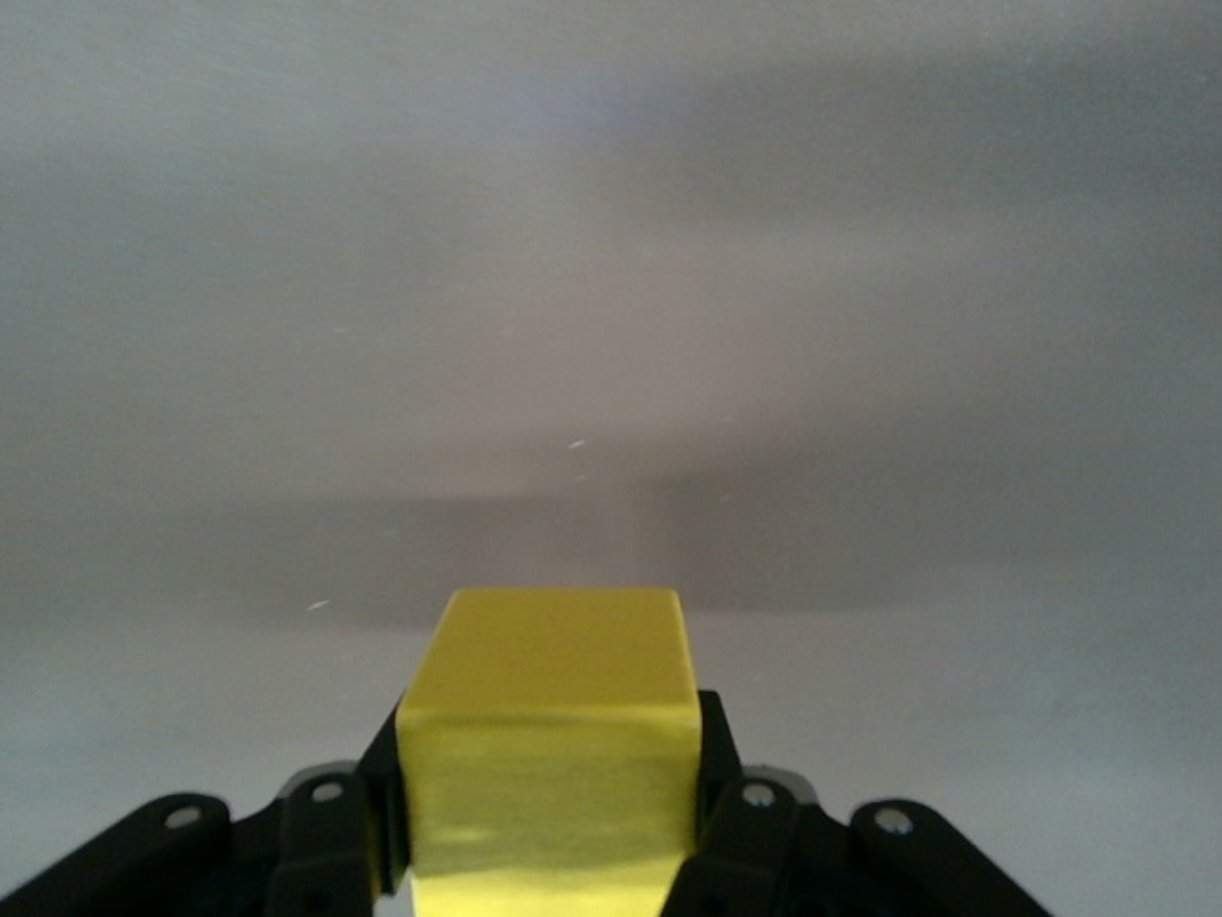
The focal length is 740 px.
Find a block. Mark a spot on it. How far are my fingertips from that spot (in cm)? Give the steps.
Where the fingertips would meet: pixel (567, 730), depth ≈ 16.4 cm
Block: pixel (548, 715), depth ≈ 11.9 cm
Forward = object depth - fingertip depth = 11.9 - 16.4 = -4.5 cm
Right of the fingertips ≈ 0.0 cm
Down from the fingertips ≈ -1.9 cm
Total distance = √(forward² + right² + down²) = √((-4.5)² + 0.0² + (-1.9)²) = 4.9 cm
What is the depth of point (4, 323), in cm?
20.5
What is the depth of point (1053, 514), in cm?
22.3
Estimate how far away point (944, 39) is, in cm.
16.5
